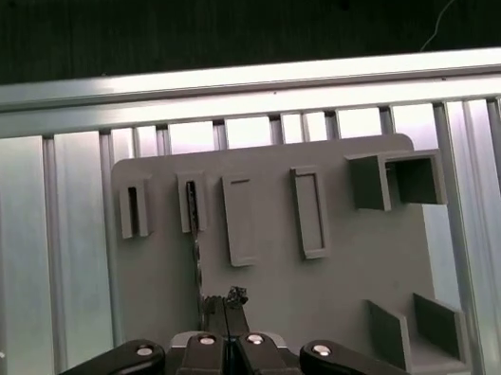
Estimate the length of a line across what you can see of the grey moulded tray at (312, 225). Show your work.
Physical size ≈ 21.1 cm
Edges: (116, 282), (428, 252)
Apparent size = √((428 - 116)² + (282 - 252)²) = 313 px
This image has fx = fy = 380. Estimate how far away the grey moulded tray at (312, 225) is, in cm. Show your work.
Depth = focal length × physical size / apparent size = 380 × 21.1 / 313 = 25.6 cm
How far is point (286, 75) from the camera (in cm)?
26.5
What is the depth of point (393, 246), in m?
0.251
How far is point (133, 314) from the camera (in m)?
0.245
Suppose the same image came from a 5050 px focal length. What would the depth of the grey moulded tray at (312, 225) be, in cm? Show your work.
Depth = focal length × physical size / apparent size = 5050 × 21.1 / 313 = 340.4 cm
